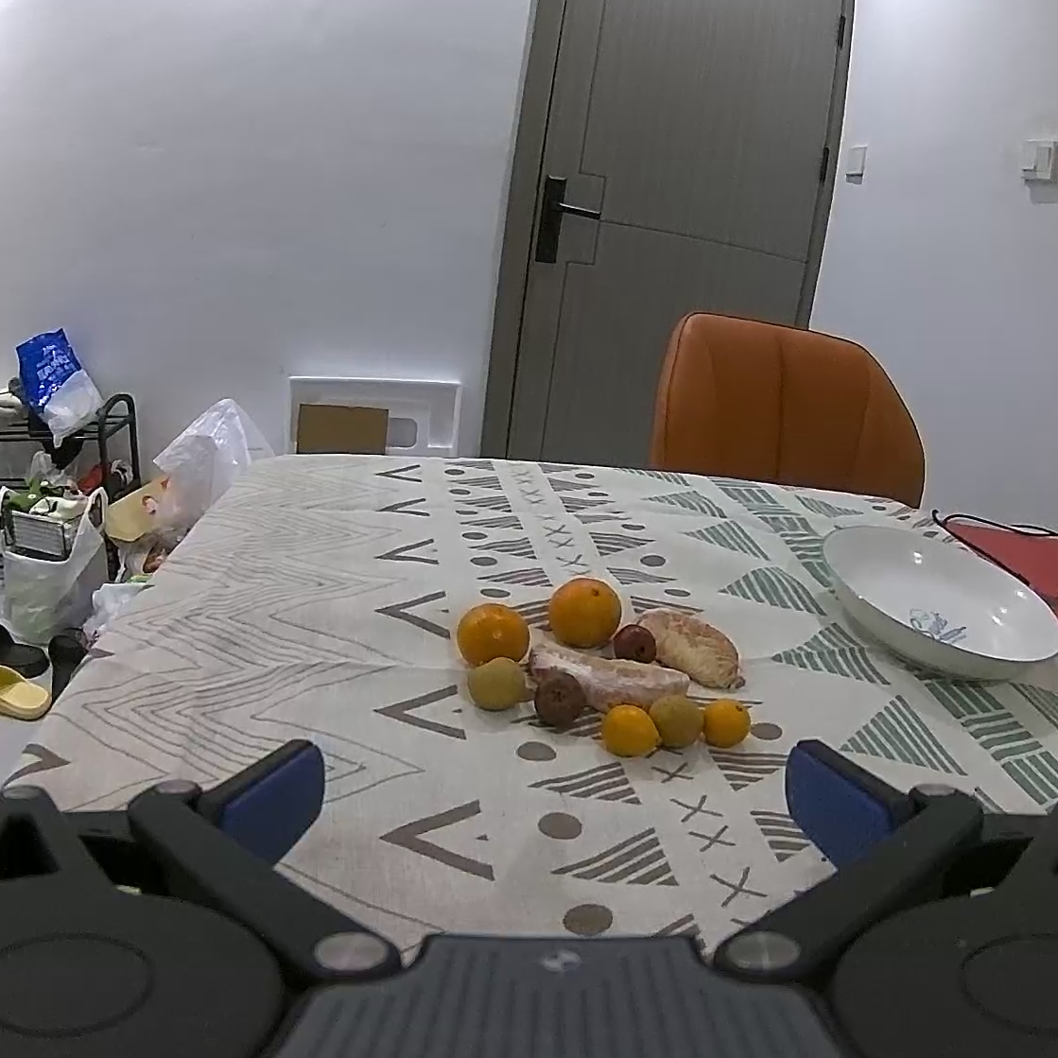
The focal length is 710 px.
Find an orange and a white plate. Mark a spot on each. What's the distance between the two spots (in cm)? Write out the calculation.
Orange: pixel (584, 607), depth ≈ 39.3 cm
White plate: pixel (936, 602), depth ≈ 51.0 cm
Gap in the image plane ≈ 29.0 cm
Depth gap = 51.0 - 39.3 = 11.7 cm
Straight-line distance = sqrt(gap in the image plane^2 + depth gap^2) = sqrt(29.0^2 + 11.7^2) = 31.3 cm
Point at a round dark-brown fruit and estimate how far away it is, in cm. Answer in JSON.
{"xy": [632, 646], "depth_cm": 38.7}
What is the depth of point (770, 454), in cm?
99.2
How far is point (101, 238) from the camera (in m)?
1.423
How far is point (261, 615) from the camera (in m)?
0.381
